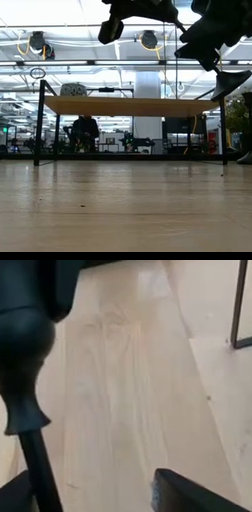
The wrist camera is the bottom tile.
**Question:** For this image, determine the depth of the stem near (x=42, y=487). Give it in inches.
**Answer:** Estimated at 3.4 inches.

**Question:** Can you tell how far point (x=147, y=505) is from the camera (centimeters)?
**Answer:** Maybe 30.9 centimeters.

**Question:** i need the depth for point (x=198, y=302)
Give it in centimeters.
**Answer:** Roughly 49.8 centimeters from the viewpoint.

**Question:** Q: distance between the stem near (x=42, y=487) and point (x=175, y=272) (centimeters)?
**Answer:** 51.2 centimeters

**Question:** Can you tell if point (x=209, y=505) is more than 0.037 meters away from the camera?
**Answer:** Yes.

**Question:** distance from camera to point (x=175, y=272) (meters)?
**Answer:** That's 0.557 meters.

